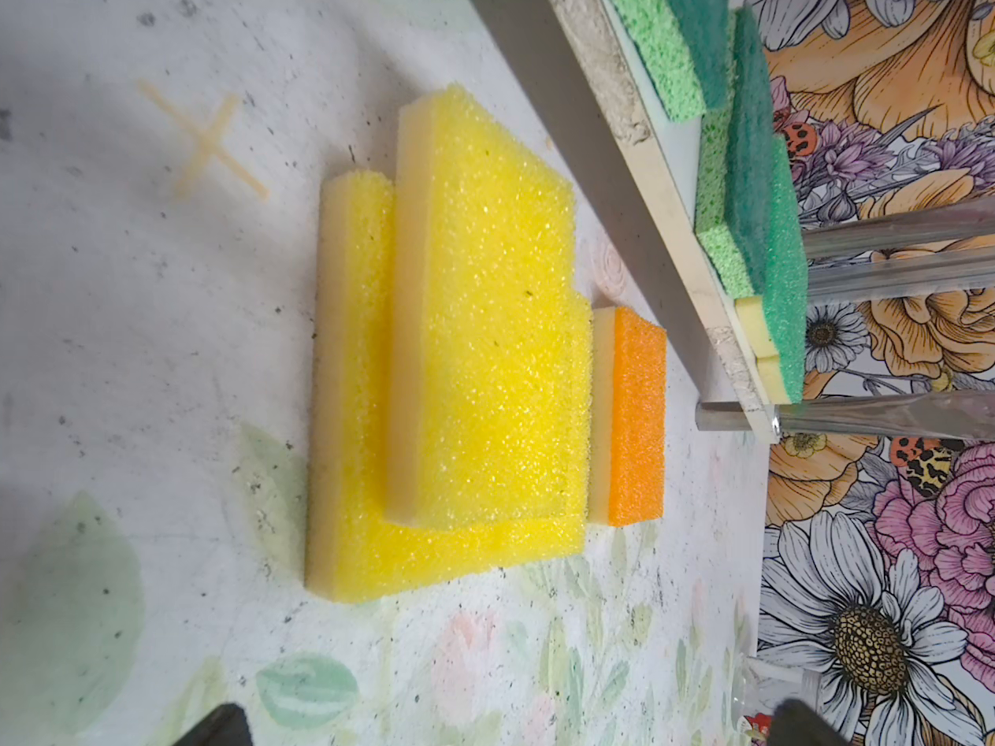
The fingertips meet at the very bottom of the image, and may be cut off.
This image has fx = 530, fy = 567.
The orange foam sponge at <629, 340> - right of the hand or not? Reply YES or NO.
YES
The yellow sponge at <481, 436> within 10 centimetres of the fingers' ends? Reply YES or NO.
YES
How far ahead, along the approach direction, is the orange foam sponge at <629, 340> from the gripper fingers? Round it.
It's 0.23 metres.
